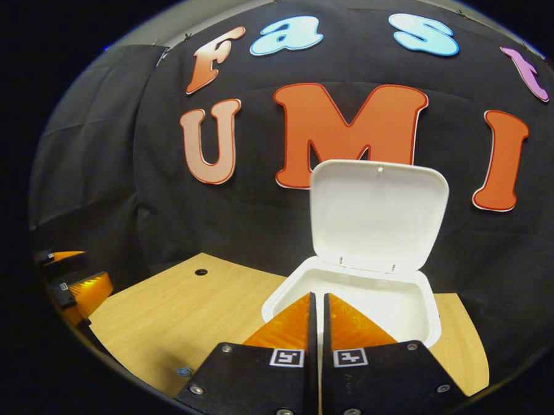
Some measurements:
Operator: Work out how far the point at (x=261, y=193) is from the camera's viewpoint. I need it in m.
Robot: Around 0.609 meters
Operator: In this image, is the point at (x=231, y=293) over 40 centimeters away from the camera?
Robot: Yes
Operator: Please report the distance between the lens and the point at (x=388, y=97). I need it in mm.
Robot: Around 341 millimeters
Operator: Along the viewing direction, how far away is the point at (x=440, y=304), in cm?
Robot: Around 38.6 centimeters
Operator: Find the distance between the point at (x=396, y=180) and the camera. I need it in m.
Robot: Around 0.216 meters
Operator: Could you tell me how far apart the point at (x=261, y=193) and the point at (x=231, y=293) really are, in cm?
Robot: Around 40.0 centimeters
